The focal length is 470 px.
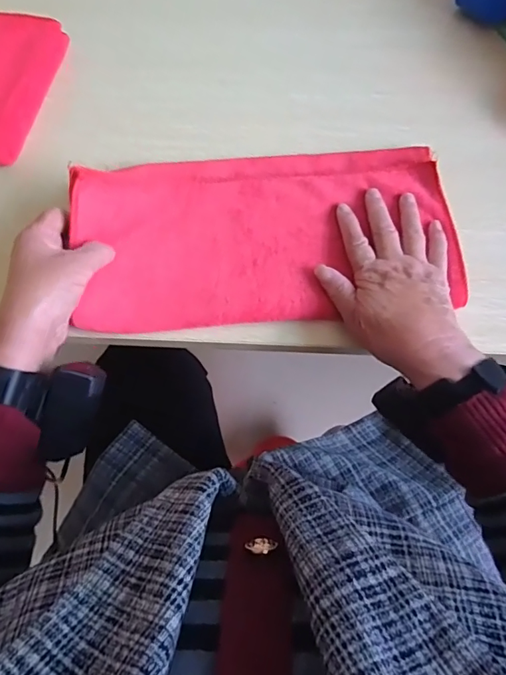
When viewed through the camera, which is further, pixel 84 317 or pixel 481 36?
pixel 481 36

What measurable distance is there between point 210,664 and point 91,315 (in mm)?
281

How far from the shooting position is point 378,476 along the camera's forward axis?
50.6 cm

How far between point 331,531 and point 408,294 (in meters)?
0.214

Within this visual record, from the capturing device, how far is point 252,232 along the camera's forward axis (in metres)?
0.421

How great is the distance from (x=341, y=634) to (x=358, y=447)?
39.9cm

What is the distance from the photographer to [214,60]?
0.504 metres

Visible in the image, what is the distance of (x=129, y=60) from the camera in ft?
1.669

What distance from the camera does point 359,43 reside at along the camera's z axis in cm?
49.8

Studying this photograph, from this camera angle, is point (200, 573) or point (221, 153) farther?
point (221, 153)

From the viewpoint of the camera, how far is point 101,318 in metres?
0.393

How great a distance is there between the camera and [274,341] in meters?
0.414

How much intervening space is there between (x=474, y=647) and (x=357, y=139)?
1.375 ft

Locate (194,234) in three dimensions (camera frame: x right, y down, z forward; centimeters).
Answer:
(-5.2, -9.1, 41.7)

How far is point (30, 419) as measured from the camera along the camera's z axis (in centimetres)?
32.7

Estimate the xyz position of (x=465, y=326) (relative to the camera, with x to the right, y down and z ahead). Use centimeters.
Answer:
(18.3, -0.9, 40.3)

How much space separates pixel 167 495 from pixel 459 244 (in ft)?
1.079

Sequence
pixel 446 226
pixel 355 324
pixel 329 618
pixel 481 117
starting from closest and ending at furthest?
pixel 329 618 < pixel 355 324 < pixel 446 226 < pixel 481 117

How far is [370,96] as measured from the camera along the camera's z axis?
0.475 metres

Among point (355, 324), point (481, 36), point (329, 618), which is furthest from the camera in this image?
point (481, 36)

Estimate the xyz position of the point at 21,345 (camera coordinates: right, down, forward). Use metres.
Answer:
(-0.159, 0.006, 0.322)

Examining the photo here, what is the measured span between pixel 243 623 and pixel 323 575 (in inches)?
1.58
